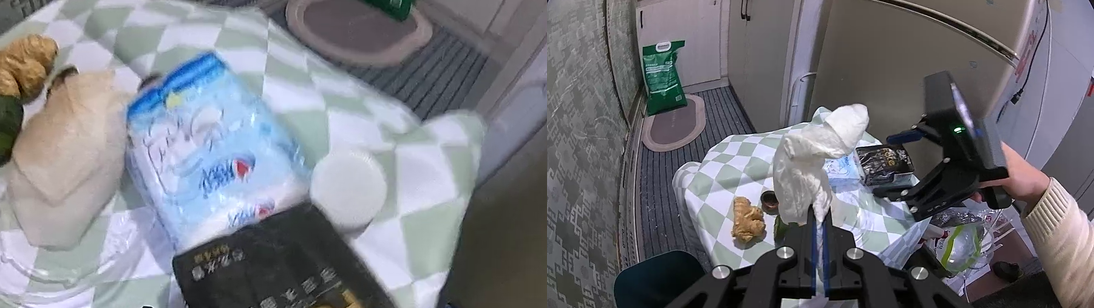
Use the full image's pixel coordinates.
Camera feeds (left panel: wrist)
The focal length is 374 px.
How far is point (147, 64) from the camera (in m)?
0.170
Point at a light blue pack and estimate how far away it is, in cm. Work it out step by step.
Position in the image: (210, 158)
Endpoints: (141, 193), (273, 113)
Size in the image = √((273 − 141)² + (193 − 113)²) = 154 px
Real size ≈ 5.7 cm
Distance = focal length × real size ÷ size in the image = 374 × 5.7 ÷ 154 = 13.8 cm
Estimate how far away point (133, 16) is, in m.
0.187
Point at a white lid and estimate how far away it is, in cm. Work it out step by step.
Position in the image: (349, 182)
Endpoints: (322, 159), (377, 214)
Size in the image = √((377 − 322)² + (214 − 159)²) = 78 px
Real size ≈ 3.0 cm
Distance = focal length × real size ÷ size in the image = 374 × 3.0 ÷ 78 = 14.4 cm
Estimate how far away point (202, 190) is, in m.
0.124
